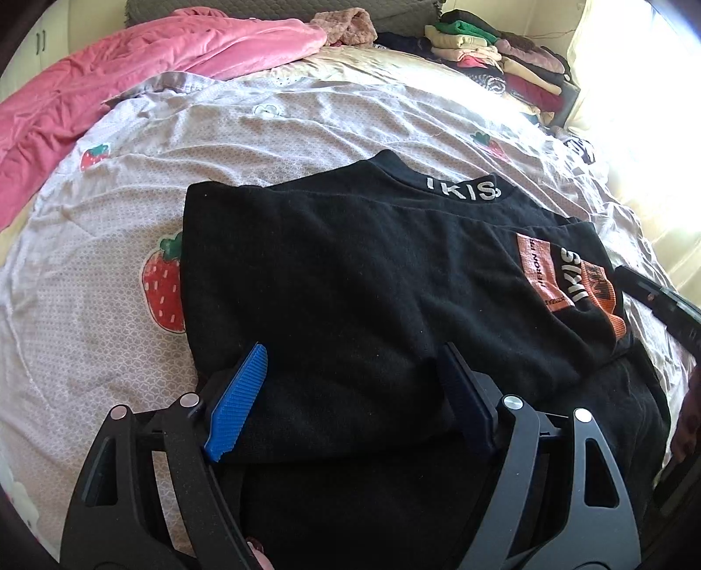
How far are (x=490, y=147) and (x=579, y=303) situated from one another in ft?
0.919

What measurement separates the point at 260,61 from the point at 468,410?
78.5cm

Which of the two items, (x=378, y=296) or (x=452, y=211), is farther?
(x=452, y=211)

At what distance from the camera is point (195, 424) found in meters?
0.060

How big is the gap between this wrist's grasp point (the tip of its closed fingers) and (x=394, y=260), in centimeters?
5.0

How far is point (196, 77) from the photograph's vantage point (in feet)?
1.160

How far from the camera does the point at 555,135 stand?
1.089m

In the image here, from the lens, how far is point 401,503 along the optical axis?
85 mm

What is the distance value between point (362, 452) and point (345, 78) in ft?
2.217

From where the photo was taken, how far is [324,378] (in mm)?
103

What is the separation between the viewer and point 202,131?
9.05 inches

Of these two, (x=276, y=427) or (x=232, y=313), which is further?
(x=232, y=313)

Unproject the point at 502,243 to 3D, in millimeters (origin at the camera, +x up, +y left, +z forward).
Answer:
(27, -113, 177)

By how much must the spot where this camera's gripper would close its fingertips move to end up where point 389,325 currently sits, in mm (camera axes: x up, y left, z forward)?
(15, -17, -17)

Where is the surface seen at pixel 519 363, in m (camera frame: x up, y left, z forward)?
(-0.043, -0.088, 0.115)

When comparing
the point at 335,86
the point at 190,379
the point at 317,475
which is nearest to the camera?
the point at 317,475

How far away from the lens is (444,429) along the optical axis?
9.8 cm

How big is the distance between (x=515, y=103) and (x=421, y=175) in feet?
5.415

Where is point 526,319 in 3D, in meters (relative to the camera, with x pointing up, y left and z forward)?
(-0.024, -0.107, 0.137)

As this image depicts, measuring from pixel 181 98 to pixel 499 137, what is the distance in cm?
53.6

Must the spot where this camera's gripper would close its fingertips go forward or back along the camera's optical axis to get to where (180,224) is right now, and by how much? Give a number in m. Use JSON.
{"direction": "forward", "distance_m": 0.031}

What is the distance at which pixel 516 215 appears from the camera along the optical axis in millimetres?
218

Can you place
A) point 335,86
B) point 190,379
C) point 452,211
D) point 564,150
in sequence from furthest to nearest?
point 564,150, point 335,86, point 452,211, point 190,379

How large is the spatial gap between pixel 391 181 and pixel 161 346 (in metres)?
0.191

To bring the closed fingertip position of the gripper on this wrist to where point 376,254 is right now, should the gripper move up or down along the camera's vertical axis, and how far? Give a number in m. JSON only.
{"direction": "up", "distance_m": 0.047}

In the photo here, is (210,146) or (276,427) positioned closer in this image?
(276,427)

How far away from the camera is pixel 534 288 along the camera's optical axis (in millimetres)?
162
